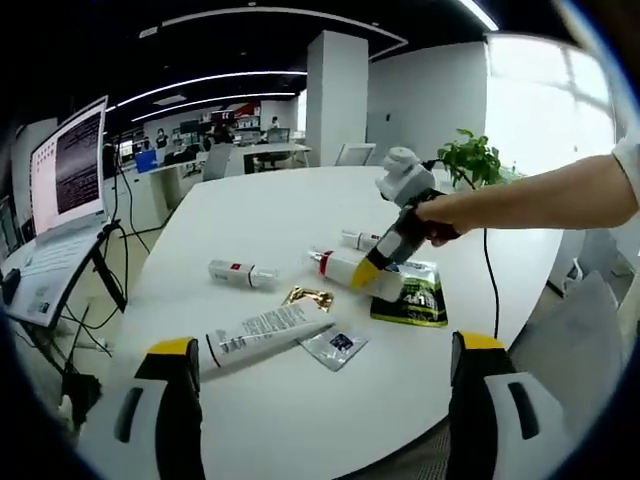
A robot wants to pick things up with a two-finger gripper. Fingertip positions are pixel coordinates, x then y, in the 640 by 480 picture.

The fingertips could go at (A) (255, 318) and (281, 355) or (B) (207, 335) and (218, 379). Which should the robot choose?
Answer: A

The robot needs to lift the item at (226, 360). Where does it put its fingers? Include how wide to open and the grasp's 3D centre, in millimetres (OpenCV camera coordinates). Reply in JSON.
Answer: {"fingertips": [[244, 318], [285, 359]], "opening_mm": 86, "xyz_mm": [-76, 121, 231]}

